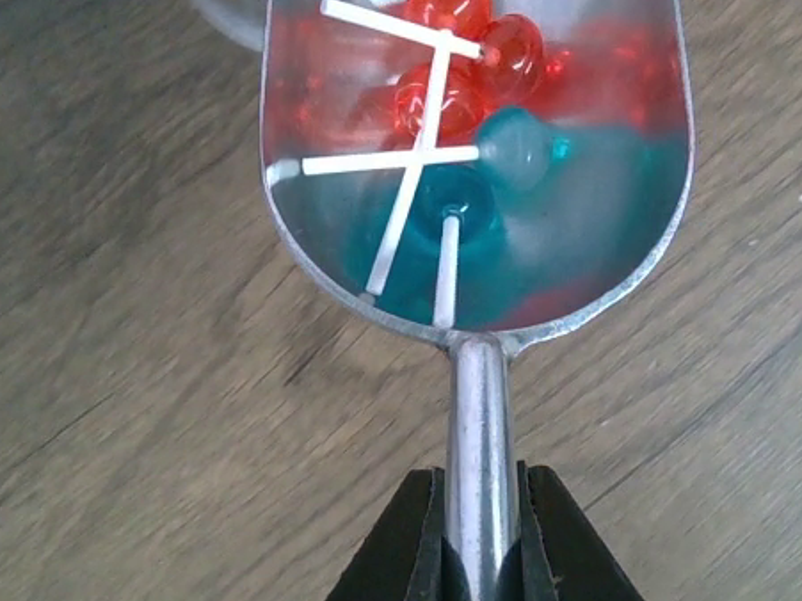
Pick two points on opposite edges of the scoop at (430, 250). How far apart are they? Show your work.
True size: about 4.6 cm
Edge pixels: (292, 250), (664, 250)
Size in the image = 664 - 292 = 372 px
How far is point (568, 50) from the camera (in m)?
0.11
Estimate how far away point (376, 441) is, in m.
0.23
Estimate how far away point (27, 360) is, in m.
0.23
